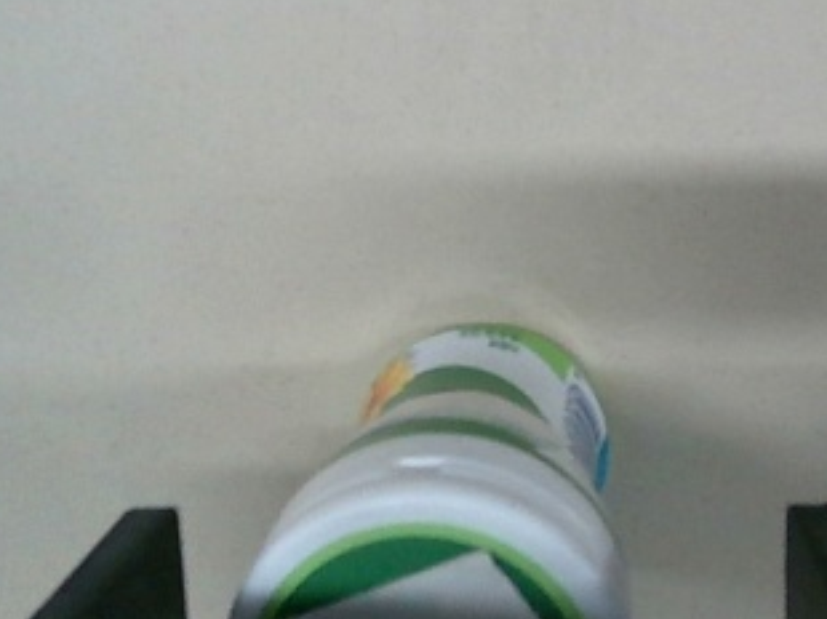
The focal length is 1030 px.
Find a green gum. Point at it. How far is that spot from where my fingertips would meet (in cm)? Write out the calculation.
Where the fingertips would meet: pixel (489, 515), depth ≈ 15.5 cm
Green gum: pixel (446, 601), depth ≈ 13.1 cm
Ahead = object depth - fingertip depth = 13.1 - 15.5 = -2.4 cm
Right of the fingertips ≈ -0.4 cm
Down from the fingertips ≈ 0.3 cm
Distance = √(ahead² + right² + down²) = √((-2.4)² + (-0.4)² + 0.3²) = 2.5 cm
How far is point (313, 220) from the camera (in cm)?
21.2
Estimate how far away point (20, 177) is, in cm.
21.2
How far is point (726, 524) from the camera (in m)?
0.218
